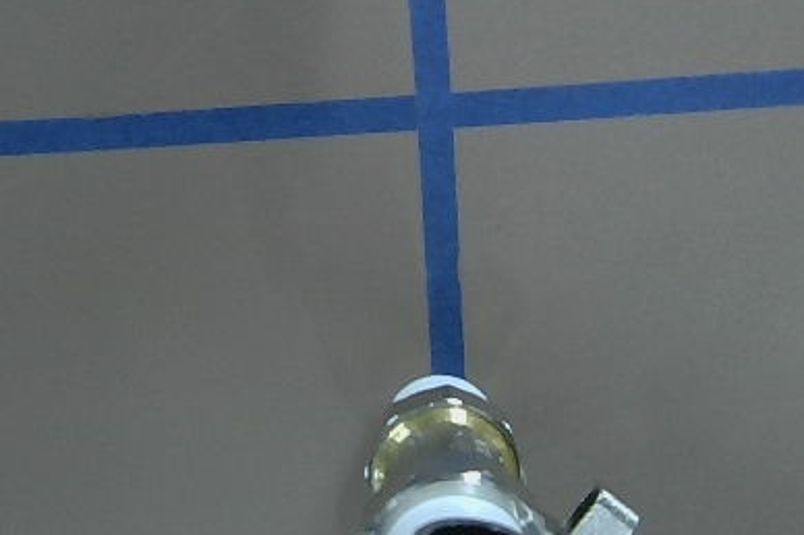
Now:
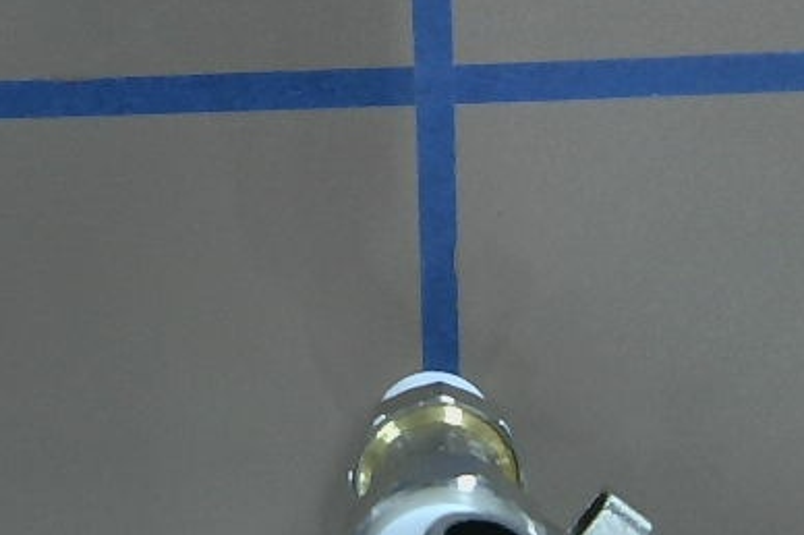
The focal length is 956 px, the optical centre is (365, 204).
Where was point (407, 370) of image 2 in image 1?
[416, 373]
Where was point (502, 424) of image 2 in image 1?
[504, 423]
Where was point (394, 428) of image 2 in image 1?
[404, 428]
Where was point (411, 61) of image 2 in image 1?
[412, 90]
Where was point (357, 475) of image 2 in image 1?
[372, 472]
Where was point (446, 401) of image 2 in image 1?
[453, 403]
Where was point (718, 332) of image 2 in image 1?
[700, 330]
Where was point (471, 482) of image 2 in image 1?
[477, 476]
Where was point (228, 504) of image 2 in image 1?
[255, 502]
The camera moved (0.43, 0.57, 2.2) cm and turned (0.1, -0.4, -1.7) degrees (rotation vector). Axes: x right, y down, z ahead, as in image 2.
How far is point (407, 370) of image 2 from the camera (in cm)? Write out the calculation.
In image 1: (416, 373)
Lens distortion: small
Corrected for the turn = (416, 373) rotated by (-0.1, 0.4, 1.7) degrees = (418, 376)
Parallax in x = 418 − 407 = 11 px
Pixels from centre = 418 − 365 = 53 px
Depth = (focal length × move right − pixels from centre × move ahead) / parallax = (956 × 0.43 − 53 × 2.2) / 11 = (411.08 − 116.6) / 11 = 294.48 / 11 = 26.8 cm
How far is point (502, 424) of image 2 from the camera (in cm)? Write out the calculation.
In image 1: (504, 423)
Lens distortion: small
Corrected for the turn = (504, 423) rotated by (-0.1, 0.4, 1.7) degrees = (504, 429)
Parallax in y = 429 − 424 = 5 px, too small to triangulate
Depth ≈ 25.3 cm
